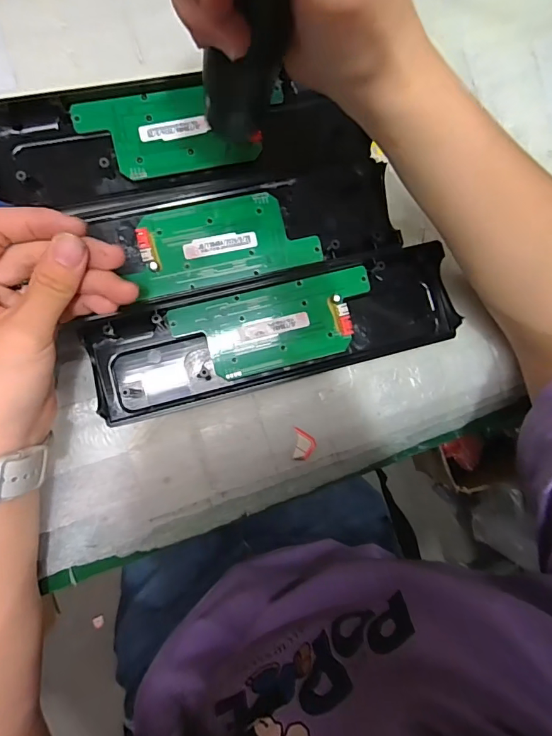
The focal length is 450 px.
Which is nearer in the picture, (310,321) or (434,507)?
(310,321)

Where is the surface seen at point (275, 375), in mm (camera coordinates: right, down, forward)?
(-1, 5, 310)

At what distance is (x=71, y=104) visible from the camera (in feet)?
0.952

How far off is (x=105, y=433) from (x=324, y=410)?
0.488 feet

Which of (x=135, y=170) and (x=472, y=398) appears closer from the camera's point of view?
(x=135, y=170)

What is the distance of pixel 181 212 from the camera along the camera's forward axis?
30.2 cm

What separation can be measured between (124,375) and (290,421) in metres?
0.116

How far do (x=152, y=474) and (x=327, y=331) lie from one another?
15.3cm

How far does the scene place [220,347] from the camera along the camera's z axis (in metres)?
0.301

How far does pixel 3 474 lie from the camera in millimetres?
217

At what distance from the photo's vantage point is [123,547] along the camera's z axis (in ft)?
0.992

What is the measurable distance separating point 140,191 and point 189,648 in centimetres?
38.3

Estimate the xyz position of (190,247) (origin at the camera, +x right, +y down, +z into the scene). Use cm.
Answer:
(-5.6, -8.0, 29.8)

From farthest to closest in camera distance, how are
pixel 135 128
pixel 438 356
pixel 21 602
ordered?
1. pixel 438 356
2. pixel 135 128
3. pixel 21 602

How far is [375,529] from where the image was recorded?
1.704ft

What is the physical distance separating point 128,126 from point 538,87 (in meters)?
0.302

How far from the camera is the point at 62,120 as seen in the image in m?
0.296

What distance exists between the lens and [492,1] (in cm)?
33.9

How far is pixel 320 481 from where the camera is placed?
32.3 centimetres

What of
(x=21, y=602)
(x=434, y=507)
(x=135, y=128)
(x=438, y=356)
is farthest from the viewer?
(x=434, y=507)

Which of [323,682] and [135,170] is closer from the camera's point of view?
[323,682]

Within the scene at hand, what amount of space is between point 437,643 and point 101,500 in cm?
21.5

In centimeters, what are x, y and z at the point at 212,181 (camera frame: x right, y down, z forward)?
(-4.4, -12.9, 31.1)
